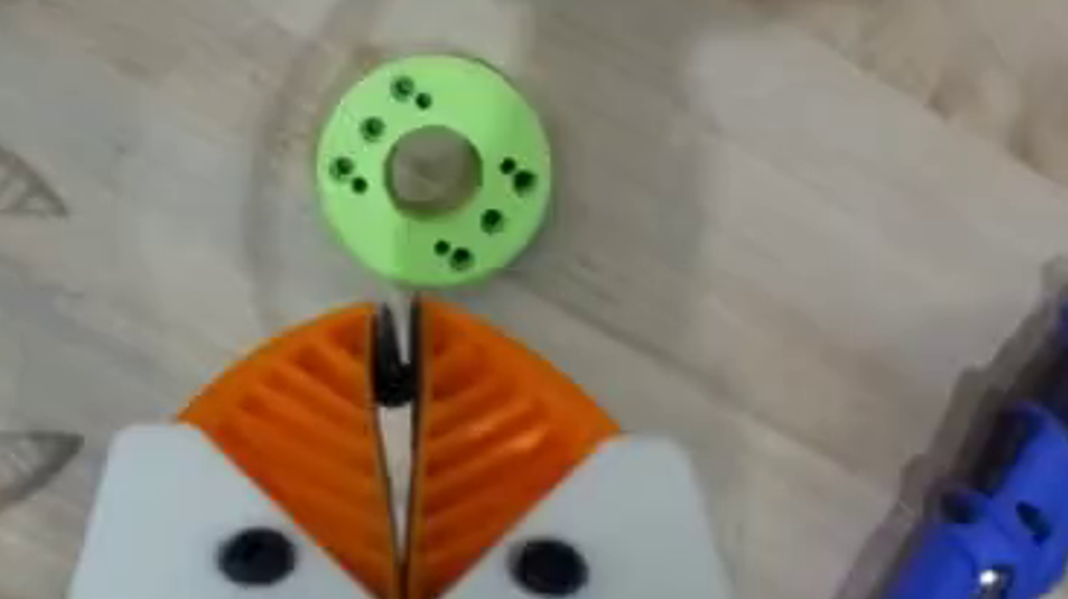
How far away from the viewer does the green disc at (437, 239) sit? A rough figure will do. 42 cm.
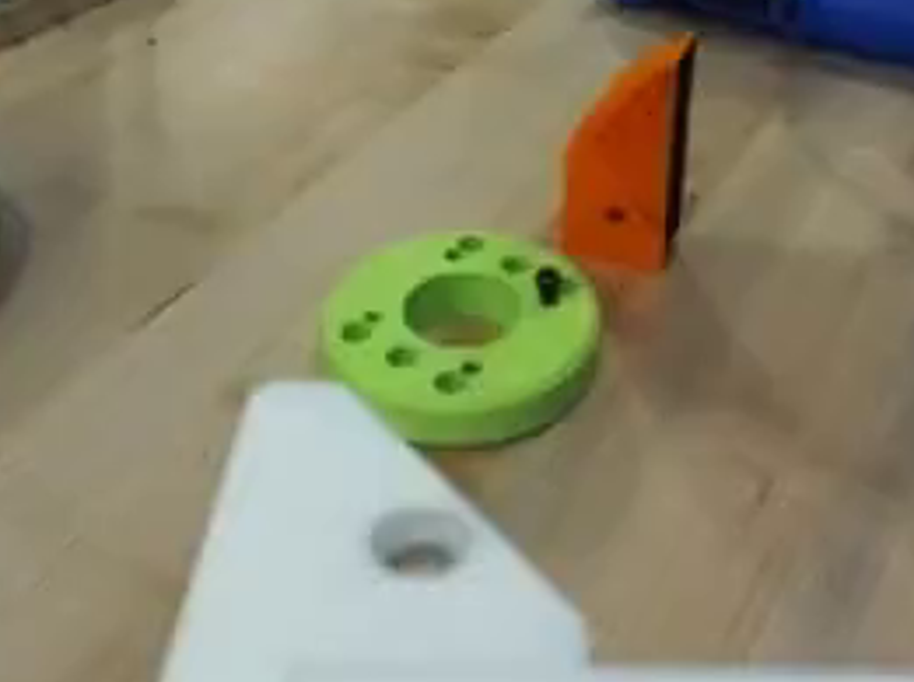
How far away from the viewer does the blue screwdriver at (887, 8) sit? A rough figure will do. 57 cm.
